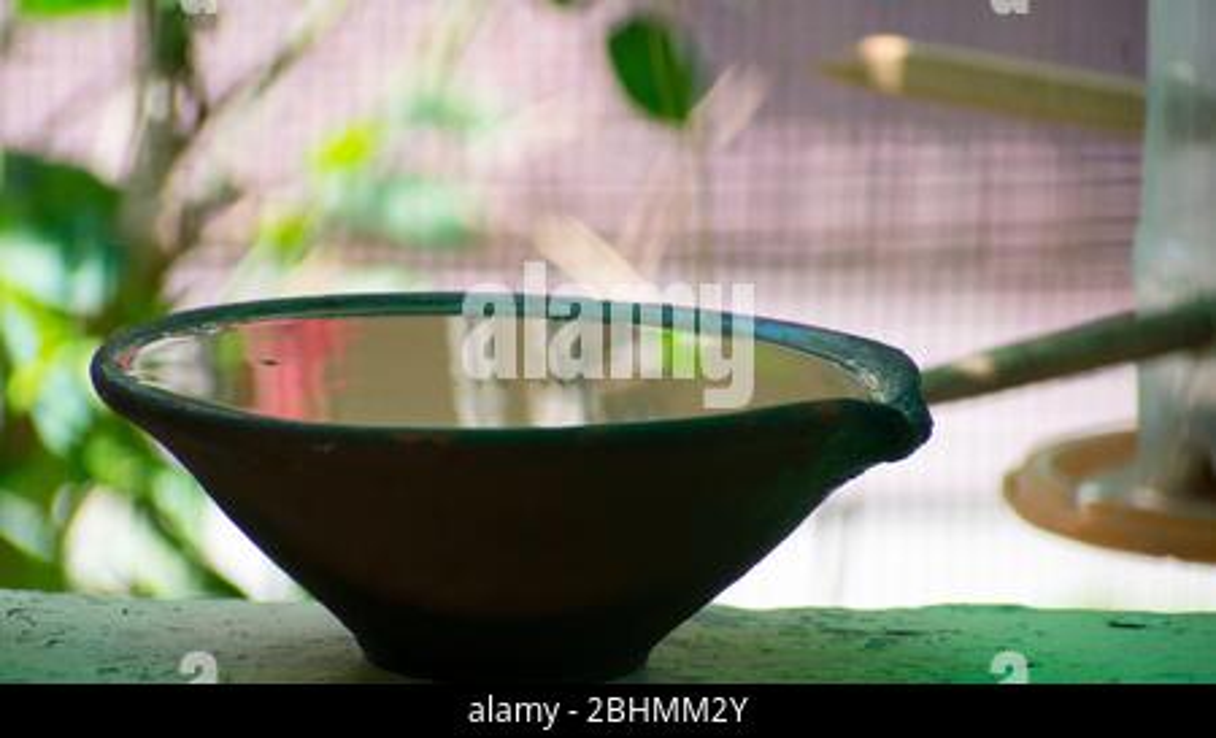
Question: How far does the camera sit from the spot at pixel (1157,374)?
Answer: Approx. 1382 mm

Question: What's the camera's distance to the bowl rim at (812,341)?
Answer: Approx. 1044 mm

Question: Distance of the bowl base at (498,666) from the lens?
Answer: Approx. 988 mm

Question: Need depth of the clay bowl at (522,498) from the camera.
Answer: Approx. 927 mm

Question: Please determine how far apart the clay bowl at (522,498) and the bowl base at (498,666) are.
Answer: Approx. 81 mm

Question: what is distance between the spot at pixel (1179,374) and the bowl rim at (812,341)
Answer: Approx. 361 mm

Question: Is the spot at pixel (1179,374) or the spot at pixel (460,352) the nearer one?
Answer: The spot at pixel (460,352)

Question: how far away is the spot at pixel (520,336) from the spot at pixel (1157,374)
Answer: Approx. 384 mm

